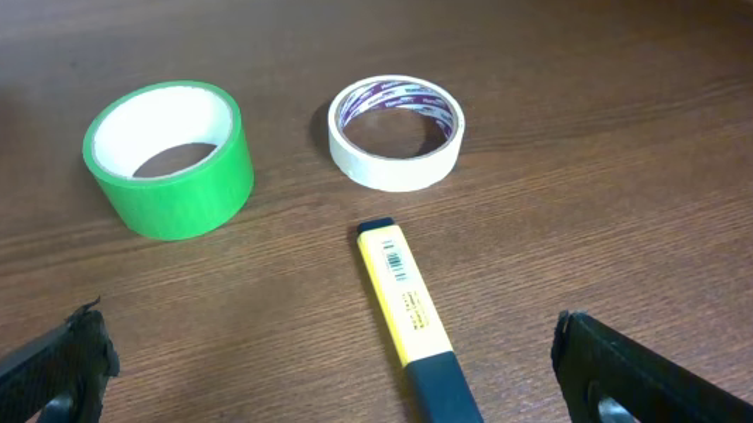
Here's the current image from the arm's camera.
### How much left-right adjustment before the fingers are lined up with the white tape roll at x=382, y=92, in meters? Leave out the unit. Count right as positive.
+0.033

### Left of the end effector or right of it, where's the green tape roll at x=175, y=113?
left

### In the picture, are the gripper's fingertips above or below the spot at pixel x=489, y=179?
below

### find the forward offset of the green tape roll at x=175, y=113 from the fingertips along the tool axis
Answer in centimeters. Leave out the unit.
21.5

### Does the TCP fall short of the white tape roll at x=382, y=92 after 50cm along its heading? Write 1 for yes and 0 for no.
0

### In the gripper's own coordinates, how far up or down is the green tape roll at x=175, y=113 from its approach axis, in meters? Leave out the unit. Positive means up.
-0.021

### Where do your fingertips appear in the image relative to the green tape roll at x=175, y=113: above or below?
below

